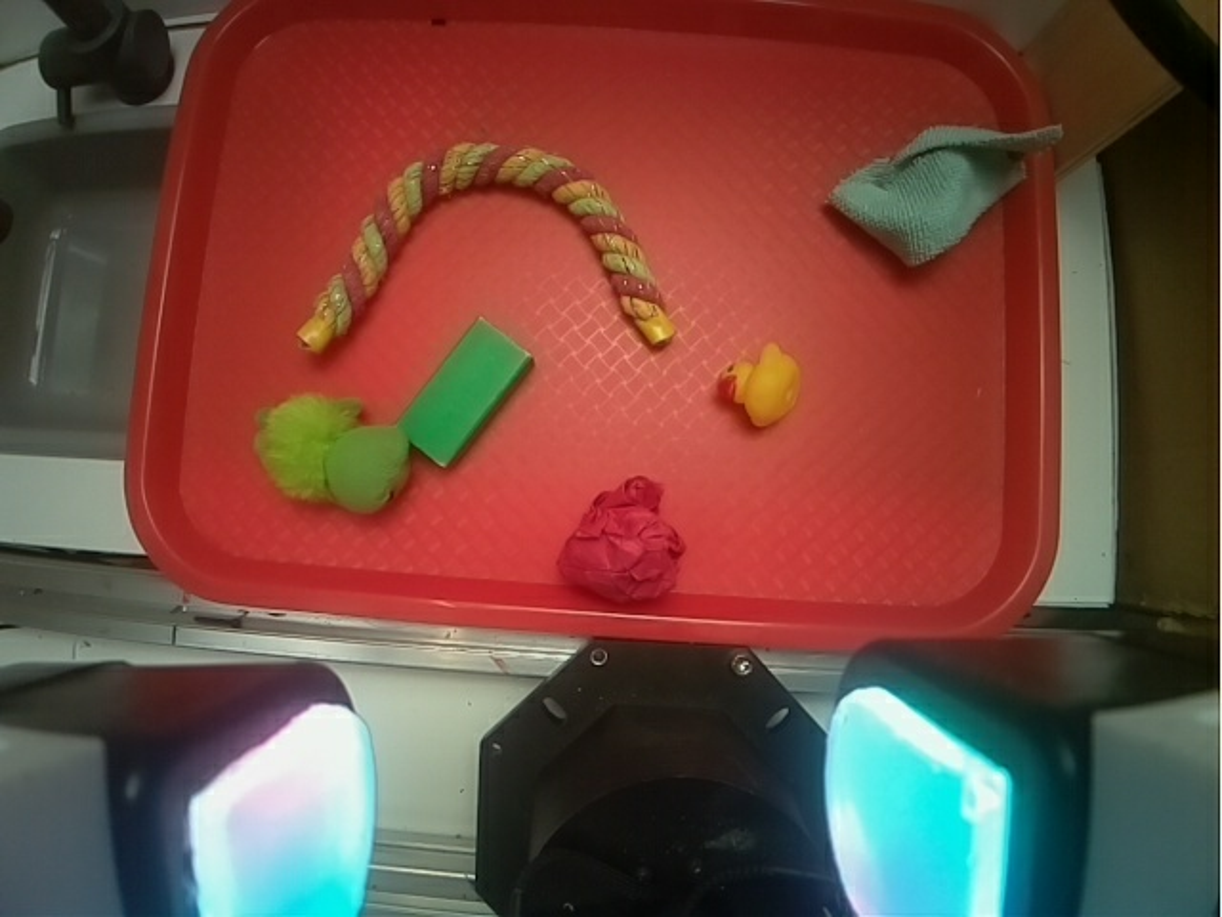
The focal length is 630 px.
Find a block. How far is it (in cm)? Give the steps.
Location: (470, 392)
Endpoints: (420, 449), (507, 338)
Span in the image = sqrt((507 - 420)^2 + (449 - 338)^2) = 141 px
Physical span ≈ 6.1 cm
Distance from the camera = focal length * physical span / span in the image = 630 * 6.1 / 141 = 27.3 cm
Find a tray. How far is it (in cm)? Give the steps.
Location: (575, 618)
Endpoints: (145, 311), (1056, 329)
Span in the image = sqrt((1056 - 145)^2 + (329 - 311)^2) = 911 px
Physical span ≈ 41.8 cm
Distance from the camera = focal length * physical span / span in the image = 630 * 41.8 / 911 = 28.9 cm
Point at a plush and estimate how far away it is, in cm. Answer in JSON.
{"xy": [333, 451], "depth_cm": 26.0}
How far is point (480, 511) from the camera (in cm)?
28.2
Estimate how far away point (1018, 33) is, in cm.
28.4
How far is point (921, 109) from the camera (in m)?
0.295
